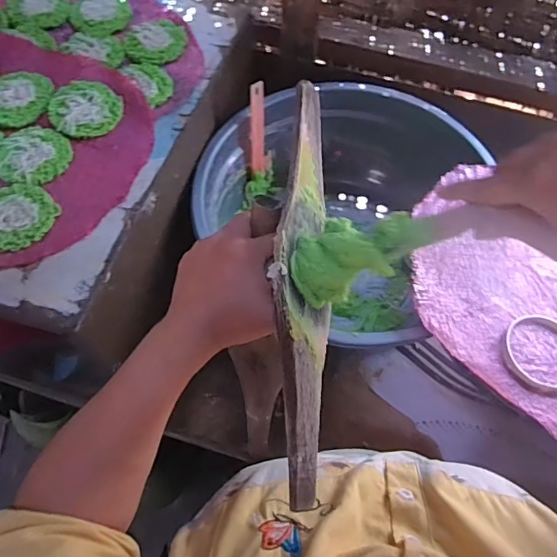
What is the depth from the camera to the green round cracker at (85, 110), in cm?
57.6
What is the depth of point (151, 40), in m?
0.643
